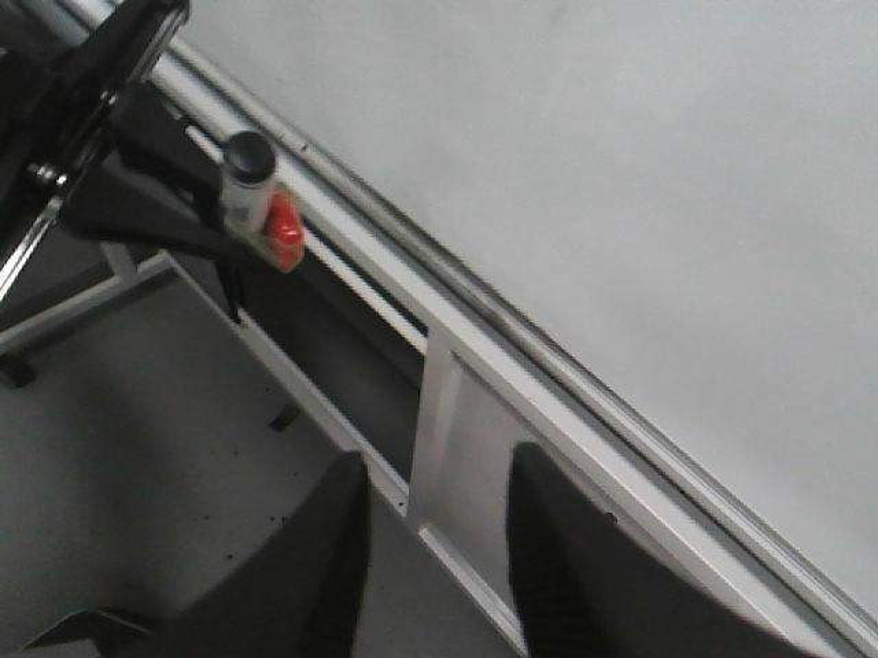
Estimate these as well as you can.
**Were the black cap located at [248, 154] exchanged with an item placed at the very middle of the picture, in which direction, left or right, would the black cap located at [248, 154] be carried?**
Right.

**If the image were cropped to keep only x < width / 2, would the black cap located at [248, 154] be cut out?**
No.

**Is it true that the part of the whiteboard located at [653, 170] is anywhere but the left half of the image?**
Yes.

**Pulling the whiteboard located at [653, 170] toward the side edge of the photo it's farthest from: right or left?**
Left.

